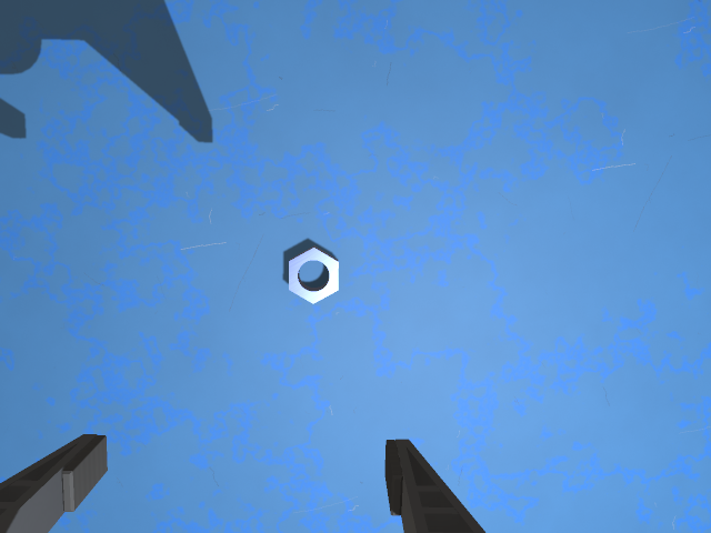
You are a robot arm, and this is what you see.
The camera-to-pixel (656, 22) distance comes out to 376mm.
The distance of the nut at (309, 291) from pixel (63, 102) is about 199mm.
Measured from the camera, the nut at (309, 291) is 367mm away.
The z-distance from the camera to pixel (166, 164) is 370mm.
